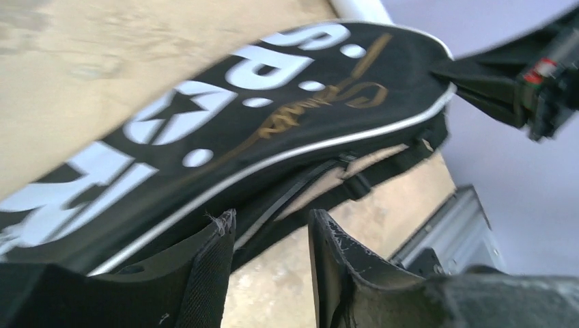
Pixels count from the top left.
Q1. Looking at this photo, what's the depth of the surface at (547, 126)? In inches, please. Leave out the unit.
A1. 8.9

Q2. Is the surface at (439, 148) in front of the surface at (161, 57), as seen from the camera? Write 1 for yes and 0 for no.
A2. 1

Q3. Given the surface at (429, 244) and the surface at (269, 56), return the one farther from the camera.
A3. surface at (429, 244)

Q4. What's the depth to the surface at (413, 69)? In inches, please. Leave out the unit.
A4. 10.5

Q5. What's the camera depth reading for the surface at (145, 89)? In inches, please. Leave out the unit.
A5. 11.7

